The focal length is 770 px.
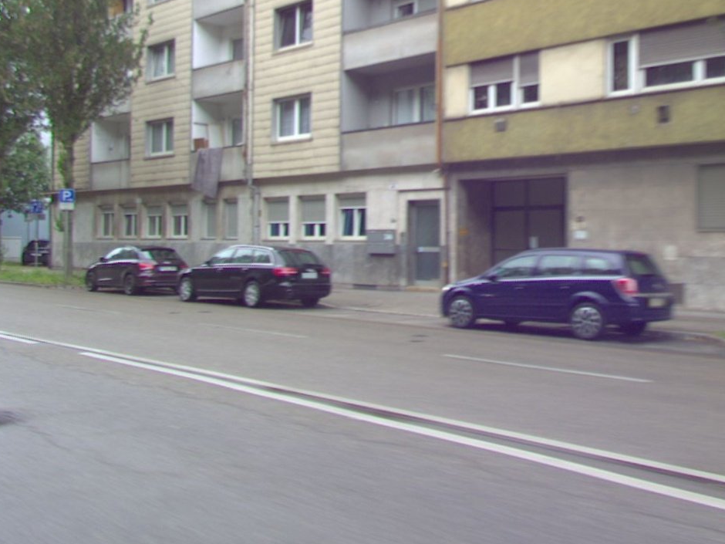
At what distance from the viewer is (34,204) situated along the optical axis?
45247 millimetres

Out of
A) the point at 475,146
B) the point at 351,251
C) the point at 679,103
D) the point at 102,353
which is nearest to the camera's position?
the point at 102,353

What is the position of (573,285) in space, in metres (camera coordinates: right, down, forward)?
(3.48, 0.23, 12.41)

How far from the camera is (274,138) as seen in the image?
2581cm

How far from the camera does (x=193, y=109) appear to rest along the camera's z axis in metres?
29.4

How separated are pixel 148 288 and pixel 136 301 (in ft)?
1.54

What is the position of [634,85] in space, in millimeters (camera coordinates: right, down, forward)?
(5937, -3976, 16004)

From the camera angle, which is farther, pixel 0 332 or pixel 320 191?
pixel 320 191

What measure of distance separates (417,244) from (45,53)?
1365cm

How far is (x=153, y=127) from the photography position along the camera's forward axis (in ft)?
103

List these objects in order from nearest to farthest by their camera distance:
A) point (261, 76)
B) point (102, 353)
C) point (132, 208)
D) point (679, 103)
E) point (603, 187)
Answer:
point (102, 353) < point (679, 103) < point (603, 187) < point (261, 76) < point (132, 208)

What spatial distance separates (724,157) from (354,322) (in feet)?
30.5

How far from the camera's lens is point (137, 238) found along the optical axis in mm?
32755

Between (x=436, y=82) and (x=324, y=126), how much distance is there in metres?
3.87

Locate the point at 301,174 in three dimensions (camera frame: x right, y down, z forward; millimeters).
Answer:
(-1869, -2971, 24709)

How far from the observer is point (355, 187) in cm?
2329

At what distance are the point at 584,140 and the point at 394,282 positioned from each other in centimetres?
733

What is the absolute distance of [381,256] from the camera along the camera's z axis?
22320 mm

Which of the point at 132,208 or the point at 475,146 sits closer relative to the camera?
the point at 475,146

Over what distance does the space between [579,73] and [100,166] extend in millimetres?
24387

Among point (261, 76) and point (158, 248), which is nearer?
point (261, 76)

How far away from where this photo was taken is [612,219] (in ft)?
55.0

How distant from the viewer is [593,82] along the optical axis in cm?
1676
